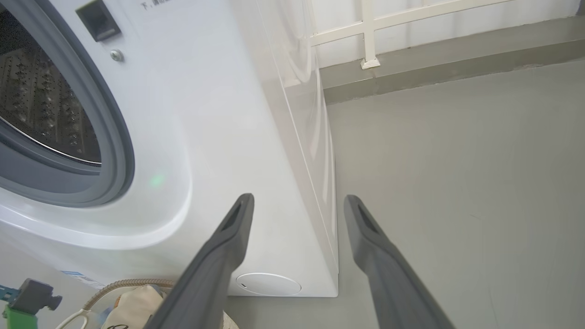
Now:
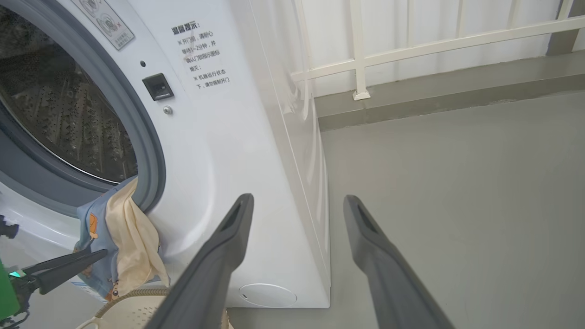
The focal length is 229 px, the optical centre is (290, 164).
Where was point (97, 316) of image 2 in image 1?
[85, 308]
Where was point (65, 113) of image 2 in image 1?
[37, 87]
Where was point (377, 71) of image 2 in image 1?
[387, 36]
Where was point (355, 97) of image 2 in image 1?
[363, 65]
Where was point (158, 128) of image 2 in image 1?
[111, 86]
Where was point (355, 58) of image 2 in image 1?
[363, 20]
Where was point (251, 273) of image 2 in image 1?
[249, 262]
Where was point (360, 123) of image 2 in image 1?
[369, 95]
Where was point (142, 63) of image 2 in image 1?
out of view
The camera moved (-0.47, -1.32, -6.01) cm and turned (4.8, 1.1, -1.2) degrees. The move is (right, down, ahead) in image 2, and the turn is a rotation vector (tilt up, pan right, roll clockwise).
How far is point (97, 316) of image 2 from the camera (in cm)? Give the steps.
In image 1: (85, 308)
Lens distortion: too large to triangulate
Depth by eye ≈ 40.2 cm
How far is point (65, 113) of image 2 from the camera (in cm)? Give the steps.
In image 1: (37, 87)
Lens distortion: too large to triangulate
Depth by eye ≈ 47.2 cm
